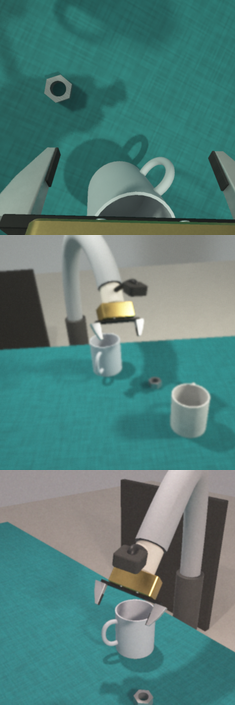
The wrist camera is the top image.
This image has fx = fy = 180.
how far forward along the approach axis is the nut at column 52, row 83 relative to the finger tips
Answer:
About 13.0 centimeters.
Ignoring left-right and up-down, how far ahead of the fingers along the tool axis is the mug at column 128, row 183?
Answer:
Around 1.9 centimeters forward.
